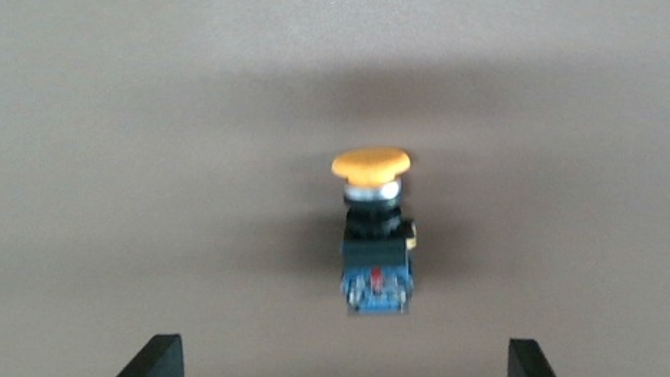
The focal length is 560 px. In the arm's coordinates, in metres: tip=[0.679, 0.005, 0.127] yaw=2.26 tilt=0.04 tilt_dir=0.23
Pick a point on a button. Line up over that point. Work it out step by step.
Button: pixel (374, 220)
Spot straight below the gripper: (367, 238)
Offset right in the image ≈ 0.004 m
Offset up in the image ≈ 0.007 m
Image right, in the arm's axes = (cos(yaw), sin(yaw)) = (cos(2.26), sin(2.26)) = (-0.636, 0.772)
Image up, in the arm's axes = (-sin(yaw), cos(yaw)) = (-0.772, -0.636)
Move = offset right × image right + offset up × image up = 0.004 × (-0.636, 0.772) + 0.007 × (-0.772, -0.636) = (-0.008, -0.001) m
Goal = tip + move = (0.679, 0.005) + (-0.008, -0.001) = (0.671, 0.004) m
Distance to move = √((-0.008)² + (-0.001)²) = 0.008 m
Lined up to begin with (within 0.02 m)? 0.008 < 0.02, so yes
